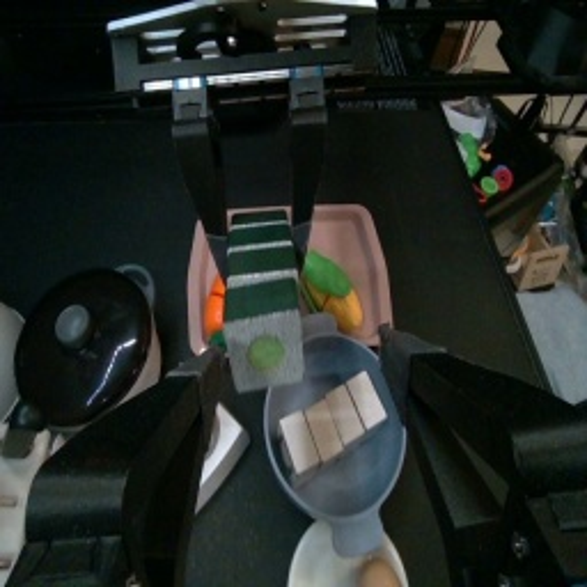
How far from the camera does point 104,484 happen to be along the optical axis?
7.0 centimetres

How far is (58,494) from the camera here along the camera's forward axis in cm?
6.9

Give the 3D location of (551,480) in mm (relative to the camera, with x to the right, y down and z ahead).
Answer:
(53, 28, 73)

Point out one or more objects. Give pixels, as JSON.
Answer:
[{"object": "pink tray", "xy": [347, 237]}]

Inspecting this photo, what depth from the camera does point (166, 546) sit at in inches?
3.91

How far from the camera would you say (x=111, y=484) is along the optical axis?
0.229 feet

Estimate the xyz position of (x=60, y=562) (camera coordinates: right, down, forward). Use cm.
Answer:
(-4.4, 3.8, 6.7)

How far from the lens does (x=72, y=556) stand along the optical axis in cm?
6.8

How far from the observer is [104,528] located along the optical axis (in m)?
0.068

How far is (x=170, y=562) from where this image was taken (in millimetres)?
97

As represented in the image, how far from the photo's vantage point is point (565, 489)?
73mm
